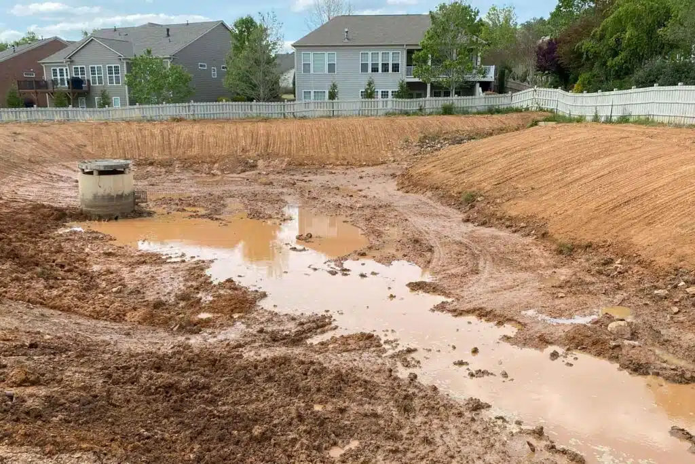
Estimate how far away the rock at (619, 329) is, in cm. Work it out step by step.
Endpoints: (608, 324), (631, 334)
True size ≈ 34.8 cm
Size in the image = √((631 - 608)² + (334 - 324)²) = 25 px
Focal length ≈ 570 px
Depth = focal length × true size / size in the image = 570 × 34.8 / 25 = 793.4 cm
